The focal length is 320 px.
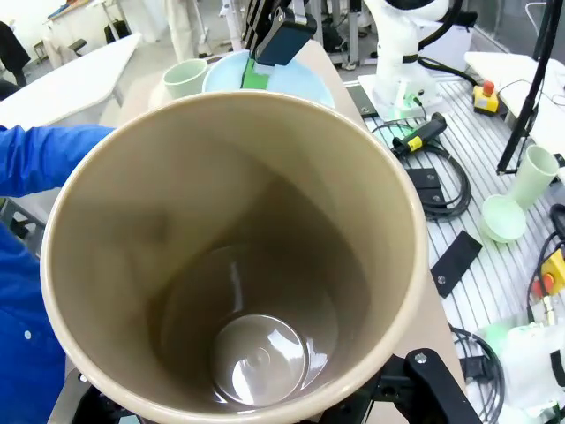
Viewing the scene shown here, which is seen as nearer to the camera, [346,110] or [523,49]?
[346,110]

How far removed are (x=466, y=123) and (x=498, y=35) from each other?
295.3 cm

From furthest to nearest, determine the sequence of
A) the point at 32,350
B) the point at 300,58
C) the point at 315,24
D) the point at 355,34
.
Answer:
1. the point at 355,34
2. the point at 300,58
3. the point at 32,350
4. the point at 315,24

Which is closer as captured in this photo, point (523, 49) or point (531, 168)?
point (531, 168)

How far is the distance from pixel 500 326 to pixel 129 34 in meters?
4.21

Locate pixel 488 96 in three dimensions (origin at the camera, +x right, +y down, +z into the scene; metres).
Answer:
(0.644, -0.371, 0.769)

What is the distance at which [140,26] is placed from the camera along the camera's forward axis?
304.1 cm

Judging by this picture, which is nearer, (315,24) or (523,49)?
(315,24)

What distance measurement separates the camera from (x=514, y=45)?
2271mm

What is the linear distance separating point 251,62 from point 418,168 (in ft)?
1.94

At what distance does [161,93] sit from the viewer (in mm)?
790

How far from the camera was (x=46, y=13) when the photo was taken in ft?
10.04

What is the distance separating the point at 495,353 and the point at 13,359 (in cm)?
77.6

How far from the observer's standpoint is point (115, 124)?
242.3 centimetres

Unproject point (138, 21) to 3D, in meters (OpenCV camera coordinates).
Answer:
(-1.593, -2.292, 2.986)

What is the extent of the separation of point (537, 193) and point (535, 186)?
0.86 inches

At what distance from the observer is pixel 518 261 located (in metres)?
0.55

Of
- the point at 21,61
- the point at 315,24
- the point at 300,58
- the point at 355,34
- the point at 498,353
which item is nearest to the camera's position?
the point at 315,24

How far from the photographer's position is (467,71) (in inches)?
35.53

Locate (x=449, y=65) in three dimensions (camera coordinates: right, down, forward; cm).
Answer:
(131.6, -116.0, 198.0)

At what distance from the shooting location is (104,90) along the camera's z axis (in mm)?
940

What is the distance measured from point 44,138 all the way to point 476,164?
3.104ft

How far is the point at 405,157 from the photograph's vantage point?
0.74 m
